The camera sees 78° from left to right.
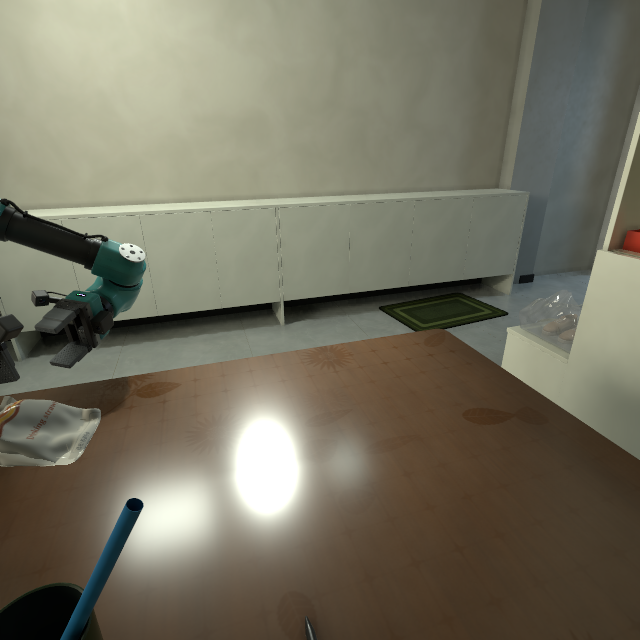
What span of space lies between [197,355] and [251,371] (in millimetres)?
1803

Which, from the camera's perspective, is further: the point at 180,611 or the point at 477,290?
the point at 477,290

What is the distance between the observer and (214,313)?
3066mm

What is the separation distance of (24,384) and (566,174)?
176.39 inches

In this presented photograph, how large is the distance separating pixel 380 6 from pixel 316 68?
590 millimetres

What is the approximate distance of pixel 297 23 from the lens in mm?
2531

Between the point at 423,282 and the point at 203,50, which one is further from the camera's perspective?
the point at 423,282

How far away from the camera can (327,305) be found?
3.252 meters

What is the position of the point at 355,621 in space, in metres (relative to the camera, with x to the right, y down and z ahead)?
(0.033, 0.280, 0.364)

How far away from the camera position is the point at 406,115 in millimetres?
2958

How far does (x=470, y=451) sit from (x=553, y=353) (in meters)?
1.065

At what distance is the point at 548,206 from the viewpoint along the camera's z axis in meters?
3.667

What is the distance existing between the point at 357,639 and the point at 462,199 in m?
3.027

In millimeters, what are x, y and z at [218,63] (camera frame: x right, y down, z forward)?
(-642, -1623, 2483)

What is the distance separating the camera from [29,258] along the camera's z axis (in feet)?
7.341

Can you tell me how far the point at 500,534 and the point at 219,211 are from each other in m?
2.360

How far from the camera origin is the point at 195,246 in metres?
2.486

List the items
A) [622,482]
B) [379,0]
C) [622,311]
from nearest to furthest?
[622,482]
[622,311]
[379,0]

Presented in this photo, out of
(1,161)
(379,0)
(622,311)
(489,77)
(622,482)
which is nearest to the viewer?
(622,482)

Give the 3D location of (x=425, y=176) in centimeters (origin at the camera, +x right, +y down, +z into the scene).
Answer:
(85.7, -116.5, 318.6)

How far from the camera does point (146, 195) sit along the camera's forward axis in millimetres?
2634

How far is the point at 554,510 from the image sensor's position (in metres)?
0.474
